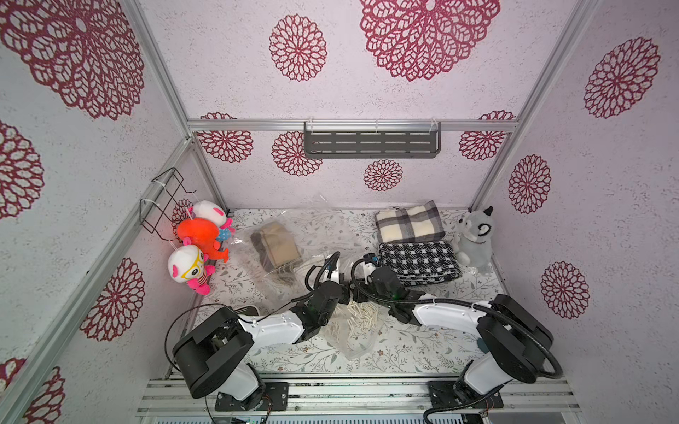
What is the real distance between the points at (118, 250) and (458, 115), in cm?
110.8
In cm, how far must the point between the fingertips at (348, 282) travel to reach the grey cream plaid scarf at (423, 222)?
43.8
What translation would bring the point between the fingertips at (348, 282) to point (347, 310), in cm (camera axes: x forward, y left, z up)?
-5.0, 0.4, -7.7
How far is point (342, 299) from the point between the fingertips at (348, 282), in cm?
10.5
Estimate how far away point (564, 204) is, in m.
0.80
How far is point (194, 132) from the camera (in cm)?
95.7
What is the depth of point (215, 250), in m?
0.99
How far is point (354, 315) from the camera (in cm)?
83.0
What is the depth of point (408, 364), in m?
0.81
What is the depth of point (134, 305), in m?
0.73
